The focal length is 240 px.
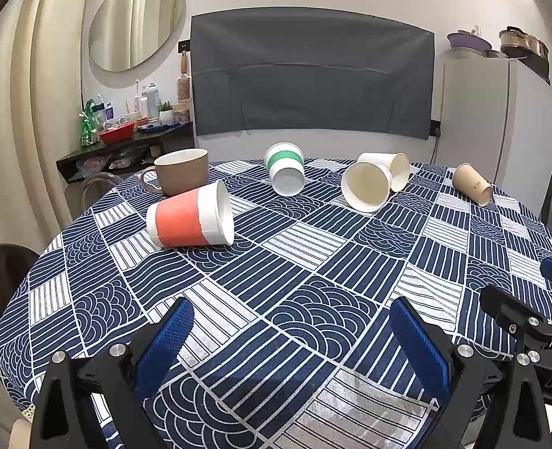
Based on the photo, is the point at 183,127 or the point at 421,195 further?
the point at 183,127

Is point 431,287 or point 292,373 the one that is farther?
point 431,287

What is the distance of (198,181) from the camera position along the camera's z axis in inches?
15.90

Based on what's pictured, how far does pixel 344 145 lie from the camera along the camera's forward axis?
108.1cm

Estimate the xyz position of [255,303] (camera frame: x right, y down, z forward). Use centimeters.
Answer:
(-1.8, 6.8, 20.4)

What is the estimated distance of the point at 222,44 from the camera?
84.7 cm

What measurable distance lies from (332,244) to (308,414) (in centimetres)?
19.2

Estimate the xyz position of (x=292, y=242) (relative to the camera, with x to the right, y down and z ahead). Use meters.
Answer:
(0.020, 0.020, 0.284)

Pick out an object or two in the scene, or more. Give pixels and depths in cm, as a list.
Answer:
- table (331, 290): 21.5 cm
- mug (180, 170): 37.1 cm

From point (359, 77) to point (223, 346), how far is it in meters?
1.138

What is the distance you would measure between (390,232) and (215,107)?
98.9 cm

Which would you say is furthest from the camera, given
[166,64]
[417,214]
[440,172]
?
[166,64]

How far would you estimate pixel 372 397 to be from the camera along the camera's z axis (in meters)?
0.121

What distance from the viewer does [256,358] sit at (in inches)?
6.10

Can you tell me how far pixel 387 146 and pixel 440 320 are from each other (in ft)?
3.597

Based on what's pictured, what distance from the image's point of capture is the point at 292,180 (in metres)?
0.382

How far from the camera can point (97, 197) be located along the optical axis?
2.778 ft

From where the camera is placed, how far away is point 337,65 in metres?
0.887
